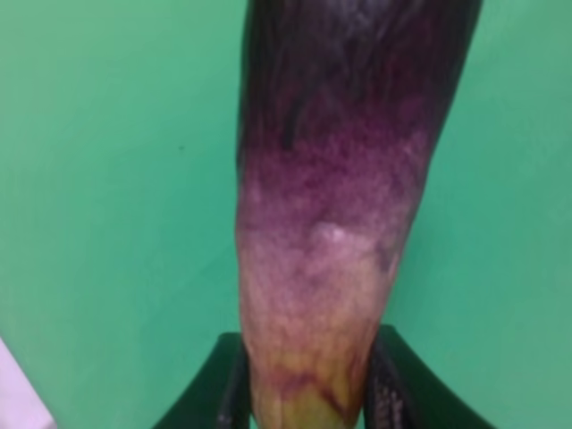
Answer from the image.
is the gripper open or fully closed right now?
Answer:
at least partly open
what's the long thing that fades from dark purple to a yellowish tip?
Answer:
it looks like an eggplant.
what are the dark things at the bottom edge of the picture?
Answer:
gripper fingers
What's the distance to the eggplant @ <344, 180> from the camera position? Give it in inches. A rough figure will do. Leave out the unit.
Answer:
4
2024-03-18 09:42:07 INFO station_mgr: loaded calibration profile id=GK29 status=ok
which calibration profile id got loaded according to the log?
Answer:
the log says the calibration profile id is GK29.
